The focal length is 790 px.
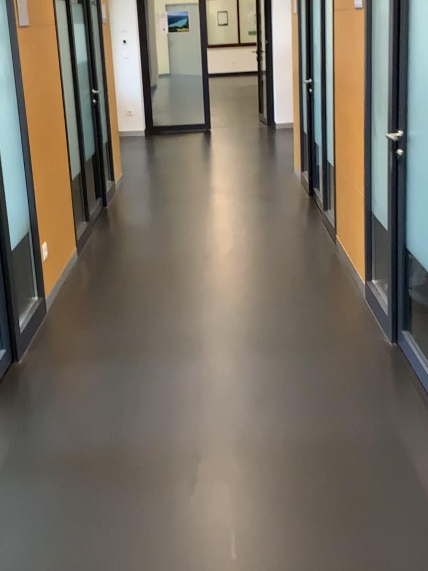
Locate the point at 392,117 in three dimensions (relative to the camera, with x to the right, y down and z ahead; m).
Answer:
(0.81, -0.76, 3.53)

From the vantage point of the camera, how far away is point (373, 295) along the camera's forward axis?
13.7 ft

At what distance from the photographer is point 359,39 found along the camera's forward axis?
421cm

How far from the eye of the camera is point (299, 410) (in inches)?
128

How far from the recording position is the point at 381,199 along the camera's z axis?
3.77 metres

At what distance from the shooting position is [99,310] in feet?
14.6

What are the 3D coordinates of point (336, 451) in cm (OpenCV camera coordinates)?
(44, 60, 295)

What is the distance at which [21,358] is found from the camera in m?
3.86

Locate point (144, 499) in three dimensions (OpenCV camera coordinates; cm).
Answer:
(-23, 71, 273)

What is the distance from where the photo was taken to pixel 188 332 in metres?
4.07

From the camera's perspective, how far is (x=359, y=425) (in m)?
3.11

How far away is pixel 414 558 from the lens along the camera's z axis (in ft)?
7.80

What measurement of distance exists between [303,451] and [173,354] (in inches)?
41.0
